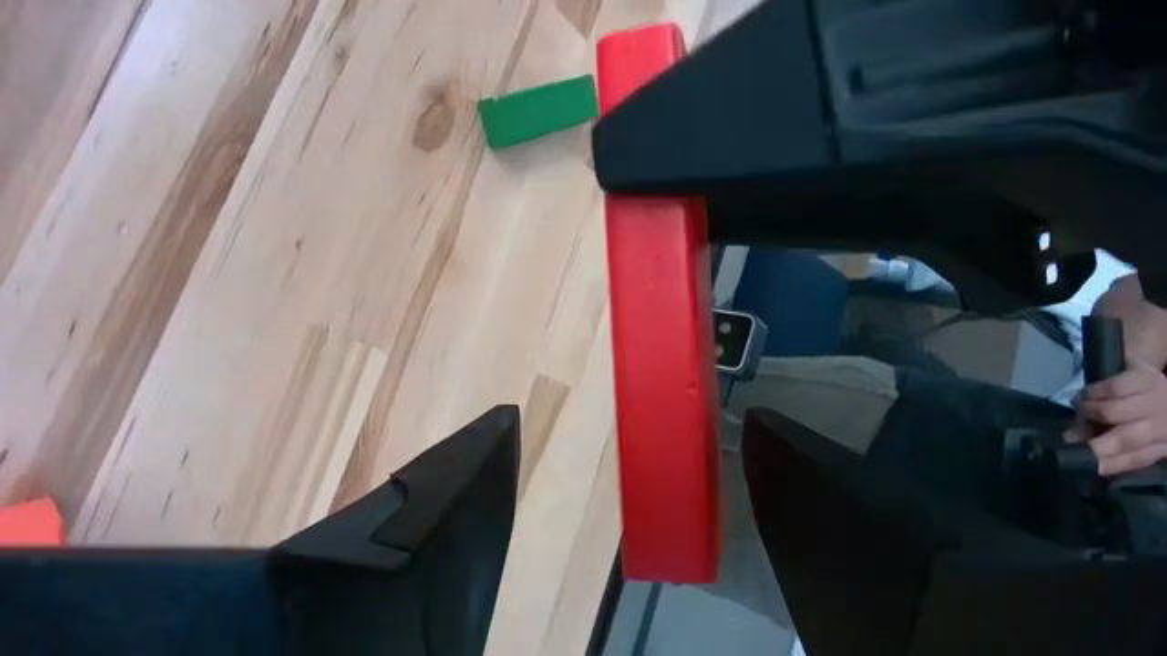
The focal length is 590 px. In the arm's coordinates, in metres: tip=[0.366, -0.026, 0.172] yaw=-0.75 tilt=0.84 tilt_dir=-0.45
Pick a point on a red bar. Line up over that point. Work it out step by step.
Red bar: at (659, 230)
Spot straight below the gripper: (641, 436)
Offset right in the picture ≈ 0.002 m
Offset up in the picture ≈ 0.037 m
Picture right, in the arm's axes = (cos(yaw), sin(yaw)) = (cos(-0.75), sin(-0.75)) = (0.732, -0.682)
Picture up, in the arm's axes = (-sin(yaw), cos(yaw)) = (0.682, 0.732)
Move = offset right × picture right + offset up × picture up = 0.002 × (0.732, -0.682) + 0.037 × (0.682, 0.732) = (0.027, 0.026) m
New position = tip + move = (0.366, -0.026) + (0.027, 0.026) = (0.393, 0.000) m
Distance to move = √(0.027² + 0.026²) = 0.037 m
Lined up to begin with (within 0.02 m)? 0.037 ≥ 0.02, so no
